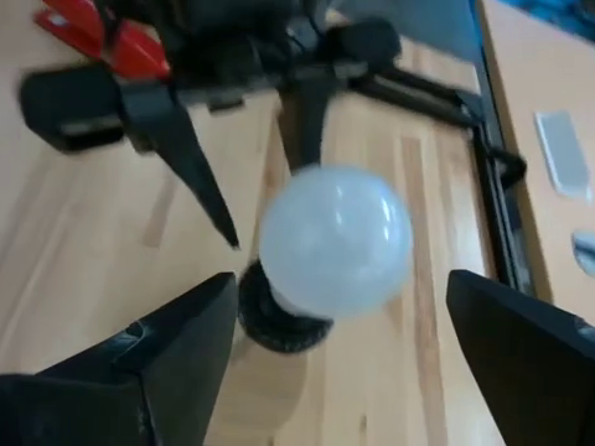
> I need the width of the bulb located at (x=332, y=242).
Approximately 0.06 metres.
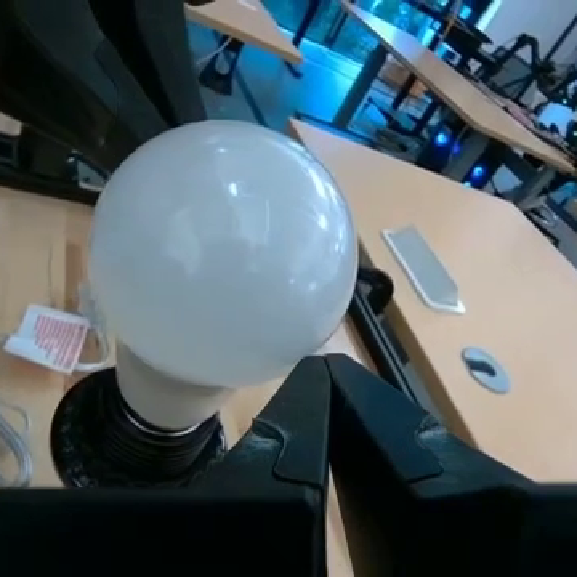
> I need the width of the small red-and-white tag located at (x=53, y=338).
Approximately 0.05 metres.
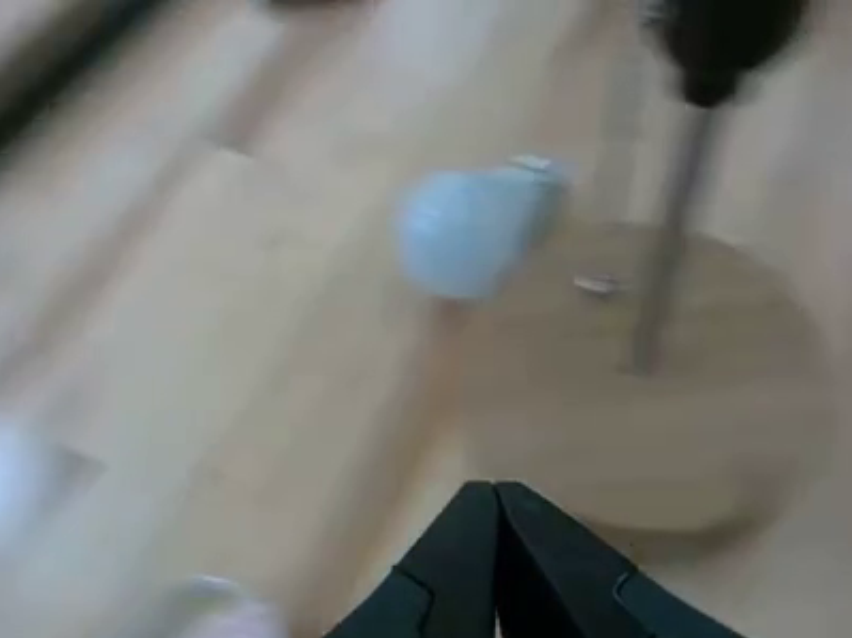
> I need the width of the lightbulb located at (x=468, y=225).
Approximately 0.05 metres.
